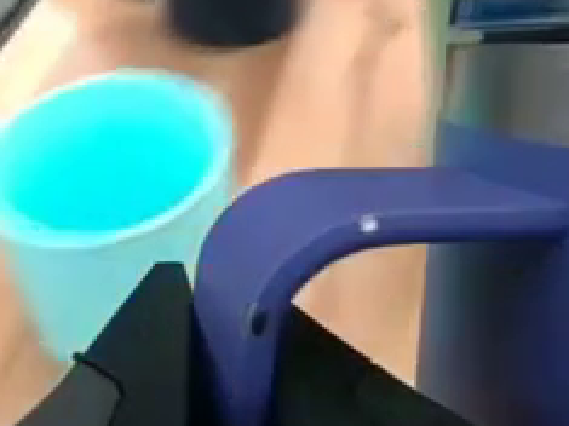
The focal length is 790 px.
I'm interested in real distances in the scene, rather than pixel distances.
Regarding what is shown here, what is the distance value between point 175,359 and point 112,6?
0.464 metres

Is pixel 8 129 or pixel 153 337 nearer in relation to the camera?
pixel 153 337

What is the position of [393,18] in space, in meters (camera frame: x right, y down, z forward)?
(0.060, -0.113, 0.467)

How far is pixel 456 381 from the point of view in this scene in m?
0.102

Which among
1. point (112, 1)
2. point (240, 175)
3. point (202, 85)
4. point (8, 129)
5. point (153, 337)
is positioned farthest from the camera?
point (112, 1)

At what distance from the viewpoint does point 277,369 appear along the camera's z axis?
0.247 feet

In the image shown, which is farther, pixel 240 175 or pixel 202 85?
pixel 202 85

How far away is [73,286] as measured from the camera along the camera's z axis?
0.243 m

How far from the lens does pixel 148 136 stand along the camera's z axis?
295 millimetres

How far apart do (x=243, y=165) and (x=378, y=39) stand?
12.7cm

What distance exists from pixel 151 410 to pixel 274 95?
1.197ft

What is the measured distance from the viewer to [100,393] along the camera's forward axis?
66 mm

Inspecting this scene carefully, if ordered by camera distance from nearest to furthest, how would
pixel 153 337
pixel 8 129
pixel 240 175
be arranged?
1. pixel 153 337
2. pixel 8 129
3. pixel 240 175

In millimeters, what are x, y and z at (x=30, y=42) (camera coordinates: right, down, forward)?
(-162, -109, 475)

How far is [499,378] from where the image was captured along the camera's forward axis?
95mm

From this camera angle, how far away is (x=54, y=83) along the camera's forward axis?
0.441 m

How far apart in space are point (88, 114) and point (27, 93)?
167 mm

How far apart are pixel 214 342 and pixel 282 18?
0.392 m

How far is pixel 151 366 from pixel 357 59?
386 millimetres

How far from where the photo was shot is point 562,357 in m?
0.088

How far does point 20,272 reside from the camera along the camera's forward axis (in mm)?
250

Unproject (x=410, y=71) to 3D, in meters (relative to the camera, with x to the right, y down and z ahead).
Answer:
(0.063, -0.075, 0.429)
